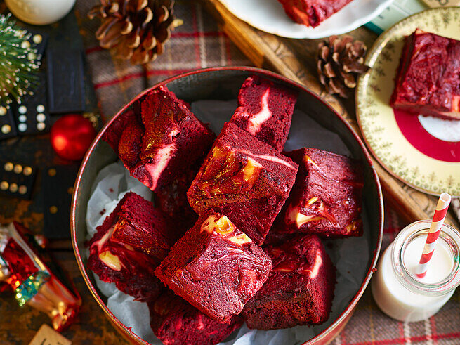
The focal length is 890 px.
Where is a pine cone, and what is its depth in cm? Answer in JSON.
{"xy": [134, 21], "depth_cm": 55.1}
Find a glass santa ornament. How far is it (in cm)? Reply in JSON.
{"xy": [20, 266], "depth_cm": 53.3}
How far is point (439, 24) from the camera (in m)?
0.540
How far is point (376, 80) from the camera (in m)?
0.539
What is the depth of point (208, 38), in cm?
57.4
